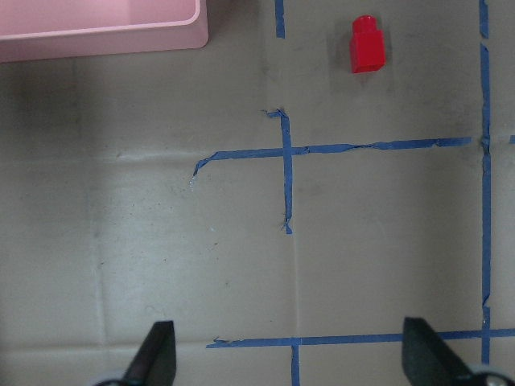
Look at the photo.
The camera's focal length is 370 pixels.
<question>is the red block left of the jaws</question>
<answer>No</answer>
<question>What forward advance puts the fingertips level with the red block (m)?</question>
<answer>0.276 meters</answer>
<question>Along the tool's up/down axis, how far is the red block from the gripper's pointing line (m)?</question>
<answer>Up 0.195 meters</answer>
